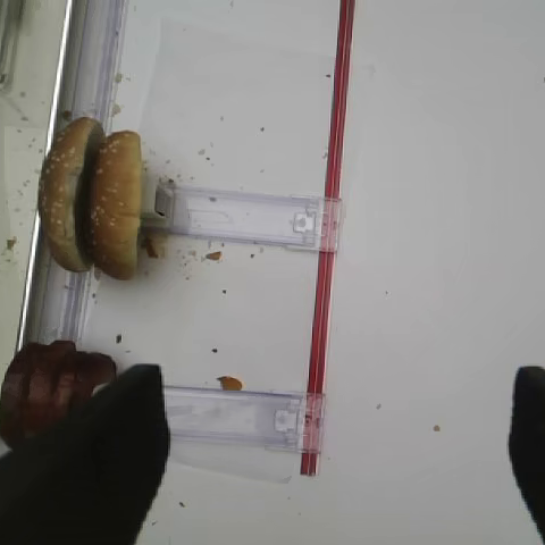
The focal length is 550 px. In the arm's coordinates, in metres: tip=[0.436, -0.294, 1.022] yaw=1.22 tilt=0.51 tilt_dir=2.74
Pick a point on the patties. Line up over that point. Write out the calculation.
Patties: at (48, 387)
Spot straight below the gripper: (324, 354)
Gap right in the image ≈ -0.152 m
Gap up in the image ≈ -0.016 m
Image right, in the arm's axes = (cos(yaw), sin(yaw)) = (cos(1.22), sin(1.22)) = (0.344, 0.939)
Image up, in the arm's axes = (-sin(yaw), cos(yaw)) = (-0.939, 0.344)
Move = gap right · image right + gap up · image up = -0.152 · (0.344, 0.939) + (-0.016) · (-0.939, 0.344) = (-0.037, -0.148) m
Target = tip + move = (0.436, -0.294) + (-0.037, -0.148) = (0.399, -0.442) m
Distance to move = √((-0.037)² + (-0.148)²) = 0.153 m
Already lined up (within 0.02 m)? 0.153 ≥ 0.02, so no
